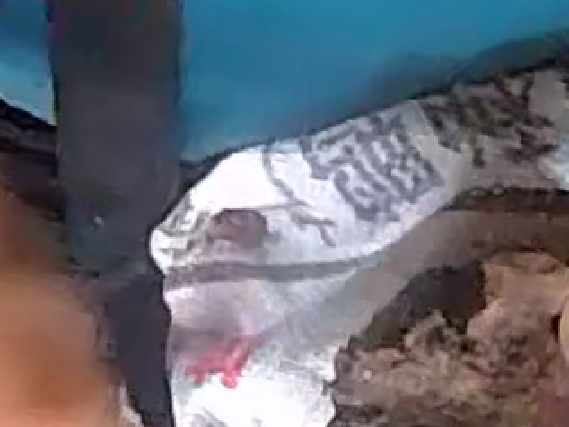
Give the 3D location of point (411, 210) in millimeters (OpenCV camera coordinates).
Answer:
(31, -1, 299)

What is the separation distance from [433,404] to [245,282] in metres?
0.12

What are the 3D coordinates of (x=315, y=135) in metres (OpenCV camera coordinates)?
(0.008, -0.019, 0.303)

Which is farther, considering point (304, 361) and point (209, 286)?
point (209, 286)

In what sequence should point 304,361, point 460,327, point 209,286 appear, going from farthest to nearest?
point 209,286 → point 304,361 → point 460,327

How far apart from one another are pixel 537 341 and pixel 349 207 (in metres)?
0.08

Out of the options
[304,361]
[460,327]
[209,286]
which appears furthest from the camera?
[209,286]

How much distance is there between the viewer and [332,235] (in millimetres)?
319

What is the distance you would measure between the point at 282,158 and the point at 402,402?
0.297 ft

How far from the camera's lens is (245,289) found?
33.9cm

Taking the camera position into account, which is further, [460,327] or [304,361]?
[304,361]

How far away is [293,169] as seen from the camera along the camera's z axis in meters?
0.31

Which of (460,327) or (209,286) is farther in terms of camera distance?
(209,286)

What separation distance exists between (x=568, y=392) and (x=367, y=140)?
0.10 metres

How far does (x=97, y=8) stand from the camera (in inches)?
10.90

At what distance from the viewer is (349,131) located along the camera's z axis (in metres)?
0.30

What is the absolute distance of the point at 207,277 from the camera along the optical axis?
354 millimetres

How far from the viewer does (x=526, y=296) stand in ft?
0.71

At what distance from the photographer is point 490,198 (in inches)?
10.76

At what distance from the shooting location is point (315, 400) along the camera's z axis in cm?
28.0

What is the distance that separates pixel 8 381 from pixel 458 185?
4.88 inches

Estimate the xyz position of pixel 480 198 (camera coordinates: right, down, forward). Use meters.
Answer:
(0.044, -0.004, 0.275)

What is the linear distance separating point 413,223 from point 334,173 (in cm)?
2.3
